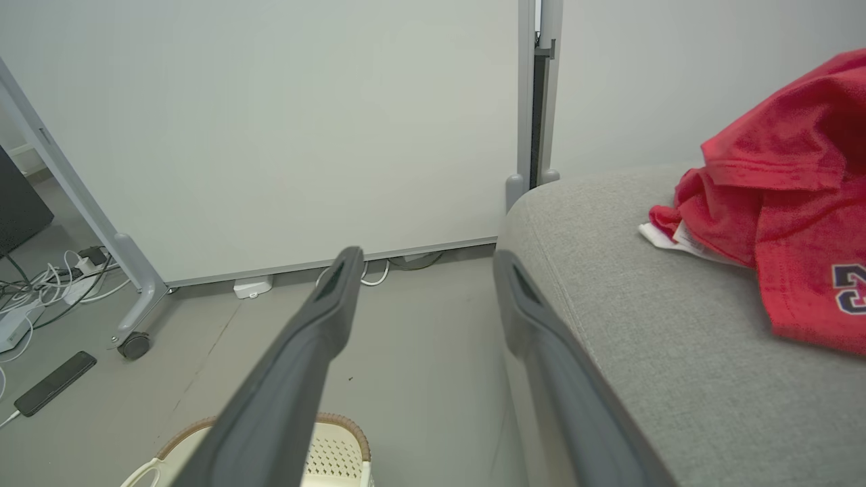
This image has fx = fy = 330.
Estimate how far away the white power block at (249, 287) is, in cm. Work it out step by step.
Real span ≈ 9.8 cm
Edge pixels: (234, 290), (272, 285)
Apparent span = √((272 − 234)² + (290 − 285)²) = 38 px
Distance from the camera = focal length × real span ÷ apparent span = 330 × 9.8 ÷ 38 = 85.1 cm
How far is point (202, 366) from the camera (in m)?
0.71
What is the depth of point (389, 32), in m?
0.57
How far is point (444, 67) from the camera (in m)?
0.61
